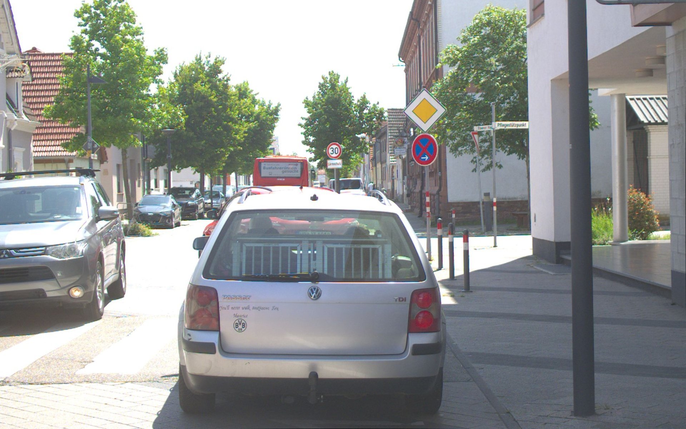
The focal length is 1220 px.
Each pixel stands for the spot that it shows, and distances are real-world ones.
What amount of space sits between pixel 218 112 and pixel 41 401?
59.5m

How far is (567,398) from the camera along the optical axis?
840cm

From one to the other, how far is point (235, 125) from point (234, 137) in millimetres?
647

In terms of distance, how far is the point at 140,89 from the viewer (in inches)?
1751

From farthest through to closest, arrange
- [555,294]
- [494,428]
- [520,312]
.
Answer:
1. [555,294]
2. [520,312]
3. [494,428]

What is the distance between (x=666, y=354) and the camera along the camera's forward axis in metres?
10.4

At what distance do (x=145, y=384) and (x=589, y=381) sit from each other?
11.1 feet

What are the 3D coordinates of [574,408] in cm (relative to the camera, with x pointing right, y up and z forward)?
(155, -130, 813)

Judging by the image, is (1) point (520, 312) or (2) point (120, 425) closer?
(2) point (120, 425)

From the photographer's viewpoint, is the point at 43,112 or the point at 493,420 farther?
the point at 43,112

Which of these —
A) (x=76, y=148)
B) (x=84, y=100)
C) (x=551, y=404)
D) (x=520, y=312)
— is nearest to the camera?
(x=551, y=404)

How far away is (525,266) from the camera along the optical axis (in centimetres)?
2115

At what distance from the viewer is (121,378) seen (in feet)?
31.4

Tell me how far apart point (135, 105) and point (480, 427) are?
37726 millimetres

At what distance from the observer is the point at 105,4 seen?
1759 inches

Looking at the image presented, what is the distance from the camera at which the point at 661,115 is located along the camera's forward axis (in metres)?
38.0

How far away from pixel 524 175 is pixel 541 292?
94.7 ft

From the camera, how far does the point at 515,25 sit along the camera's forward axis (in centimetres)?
3860

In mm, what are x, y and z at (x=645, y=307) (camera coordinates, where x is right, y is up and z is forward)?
(3492, -1111, 14041)

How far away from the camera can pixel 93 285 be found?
13505 mm

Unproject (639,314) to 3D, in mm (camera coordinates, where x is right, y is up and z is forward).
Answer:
(3246, -1121, 13285)

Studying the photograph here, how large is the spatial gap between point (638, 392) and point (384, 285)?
1.97m

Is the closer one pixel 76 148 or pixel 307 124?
pixel 307 124
